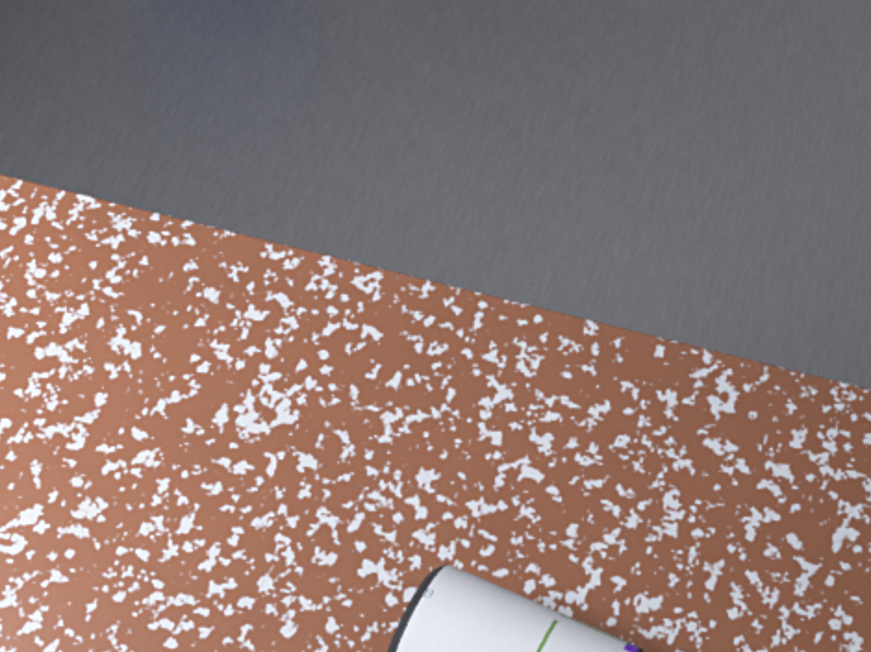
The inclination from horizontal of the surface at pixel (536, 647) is 10°.
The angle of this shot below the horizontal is 58°.
